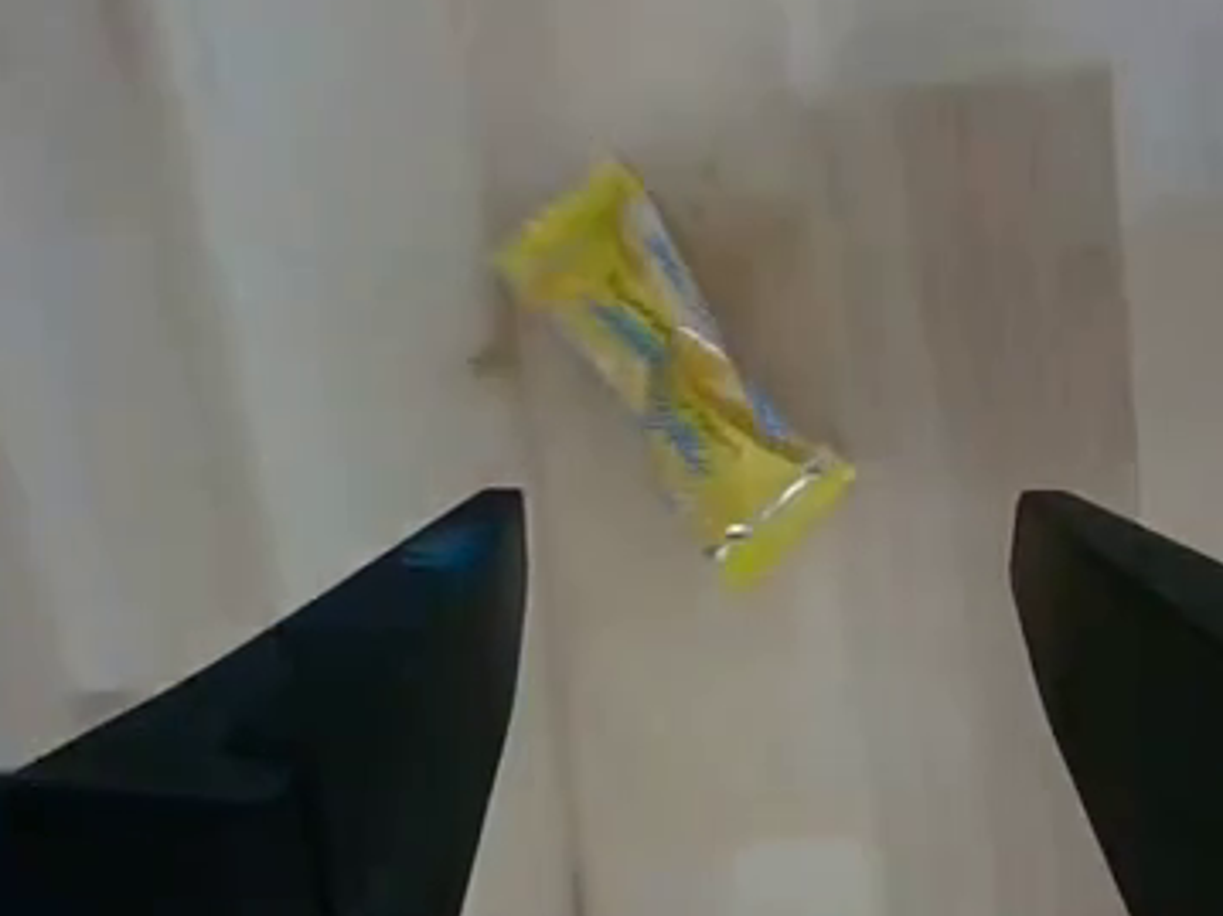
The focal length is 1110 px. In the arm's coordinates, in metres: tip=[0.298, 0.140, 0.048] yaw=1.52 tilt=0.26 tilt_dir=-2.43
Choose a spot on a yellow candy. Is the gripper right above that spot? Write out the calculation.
Yellow candy: at (672, 383)
Where the gripper would land: (835, 443)
Error right in the picture ≈ -0.022 m
Error up in the picture ≈ 0.010 m
Picture right, in the arm's axes = (cos(yaw), sin(yaw)) = (cos(1.52), sin(1.52)) = (0.051, 0.999)
Picture up, in the arm's axes = (-sin(yaw), cos(yaw)) = (-0.999, 0.051)
Move = error right × picture right + error up × picture up = -0.022 × (0.051, 0.999) + 0.010 × (-0.999, 0.051) = (-0.011, -0.021) m
Target = tip + move = (0.298, 0.140) + (-0.011, -0.021) = (0.287, 0.119) m
Length of the move = √((-0.011)² + (-0.021)²) = 0.024 m
Lined up (within 0.02 m)? 0.024 ≥ 0.02, so no
